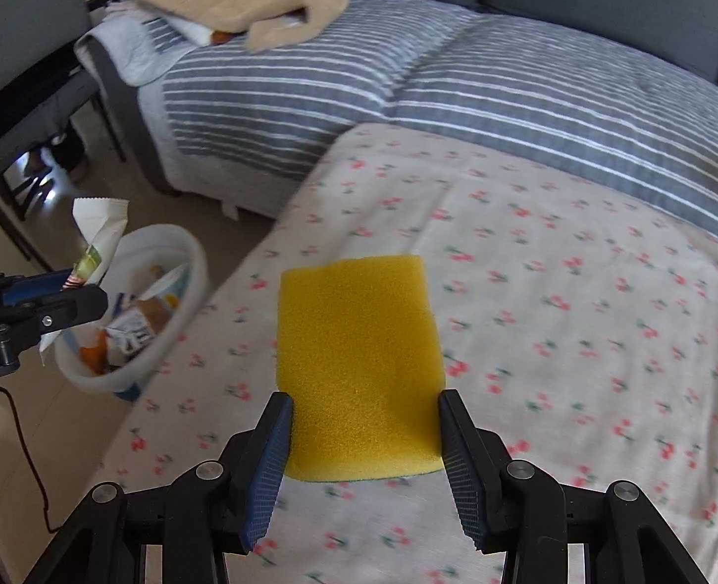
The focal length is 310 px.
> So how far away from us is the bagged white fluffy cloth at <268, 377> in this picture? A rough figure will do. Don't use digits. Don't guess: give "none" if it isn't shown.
none
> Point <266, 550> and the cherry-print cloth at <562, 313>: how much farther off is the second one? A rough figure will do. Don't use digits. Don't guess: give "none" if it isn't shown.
four centimetres
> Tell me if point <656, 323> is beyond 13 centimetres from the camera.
yes
